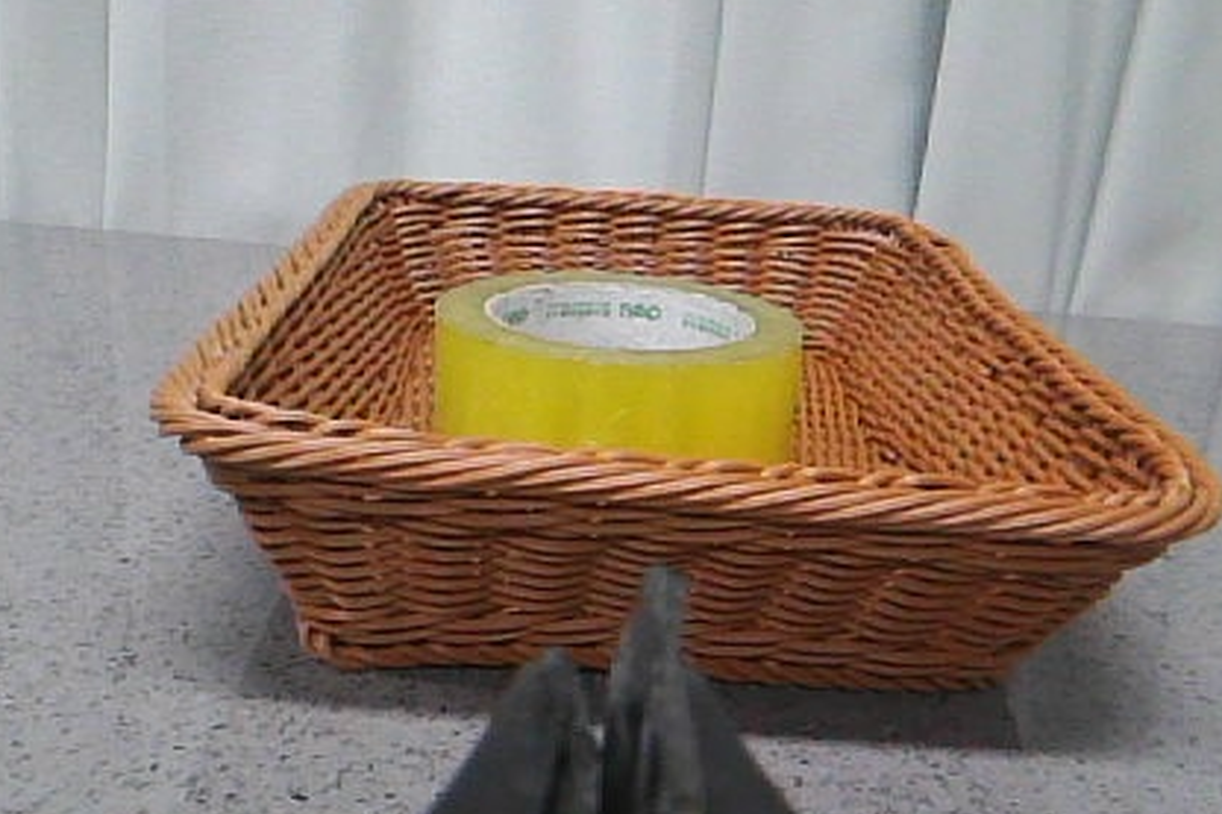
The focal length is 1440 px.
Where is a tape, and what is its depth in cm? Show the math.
Pixel: (571, 357)
Edge pixels: (435, 346), (801, 379)
Apparent size = sqrt((801 - 435)**2 + (379 - 346)**2) = 367 px
Physical size ~ 10.5 cm
Depth = focal length * physical size / apparent size = 1440 * 10.5 / 367 = 41.2 cm
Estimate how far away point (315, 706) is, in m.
0.329
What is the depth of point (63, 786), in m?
0.291
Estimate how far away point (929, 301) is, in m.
0.531
